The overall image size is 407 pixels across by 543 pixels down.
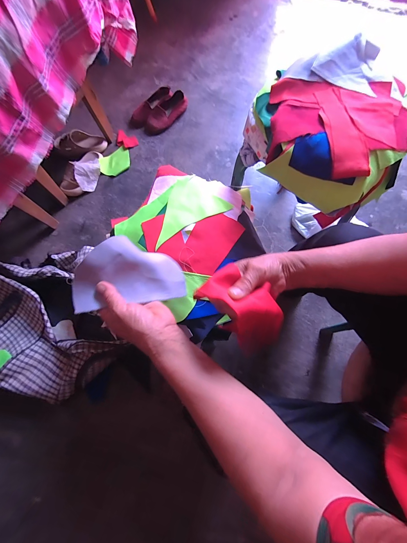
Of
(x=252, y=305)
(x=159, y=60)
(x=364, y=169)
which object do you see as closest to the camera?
(x=252, y=305)

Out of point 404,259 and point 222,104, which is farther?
point 222,104

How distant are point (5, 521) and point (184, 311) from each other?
2.314 ft

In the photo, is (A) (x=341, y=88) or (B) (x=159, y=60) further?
(B) (x=159, y=60)

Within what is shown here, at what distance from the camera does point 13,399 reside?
2.333 ft

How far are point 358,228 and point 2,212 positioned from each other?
85.2cm

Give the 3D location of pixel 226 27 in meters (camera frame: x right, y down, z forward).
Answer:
(0.120, -1.266, 1.245)

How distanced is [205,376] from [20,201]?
817 mm

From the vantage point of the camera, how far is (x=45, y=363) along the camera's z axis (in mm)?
691

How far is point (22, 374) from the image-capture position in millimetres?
675

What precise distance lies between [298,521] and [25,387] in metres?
0.739

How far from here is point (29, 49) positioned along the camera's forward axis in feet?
1.710

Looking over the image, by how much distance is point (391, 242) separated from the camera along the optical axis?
12.37 inches

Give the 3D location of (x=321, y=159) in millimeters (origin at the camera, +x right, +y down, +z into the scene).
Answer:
(207, -196, 423)

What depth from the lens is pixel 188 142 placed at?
1003mm

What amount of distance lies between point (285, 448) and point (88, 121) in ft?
4.401

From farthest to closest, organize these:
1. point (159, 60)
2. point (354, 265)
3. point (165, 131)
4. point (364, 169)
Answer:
1. point (159, 60)
2. point (165, 131)
3. point (364, 169)
4. point (354, 265)

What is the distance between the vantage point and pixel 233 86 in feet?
3.610

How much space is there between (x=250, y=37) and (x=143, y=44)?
0.531 metres

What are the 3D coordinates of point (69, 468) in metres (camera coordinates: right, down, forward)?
(-0.356, 0.523, 0.637)

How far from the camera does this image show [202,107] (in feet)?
3.490

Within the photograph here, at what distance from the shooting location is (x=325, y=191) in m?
0.438

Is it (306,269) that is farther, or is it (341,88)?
(341,88)
